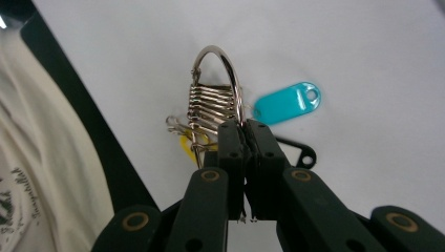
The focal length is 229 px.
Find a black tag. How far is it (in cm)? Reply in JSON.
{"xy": [301, 155], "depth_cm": 16.7}
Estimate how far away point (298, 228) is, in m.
0.061
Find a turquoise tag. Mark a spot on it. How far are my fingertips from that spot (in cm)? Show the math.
Where the fingertips would meet: pixel (240, 139), depth ≈ 11.2 cm
Turquoise tag: pixel (287, 103), depth ≈ 15.7 cm
Forward = object depth − fingertip depth = 15.7 − 11.2 = 4.5 cm
Right of the fingertips ≈ 3.6 cm
Down from the fingertips ≈ -2.2 cm
Straight-line distance = √(forward² + right² + down²) = √(4.5² + 3.6² + (-2.2)²) = 6.2 cm
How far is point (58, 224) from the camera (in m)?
0.274
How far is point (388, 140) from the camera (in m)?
0.153
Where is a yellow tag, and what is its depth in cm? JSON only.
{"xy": [187, 146], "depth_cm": 18.7}
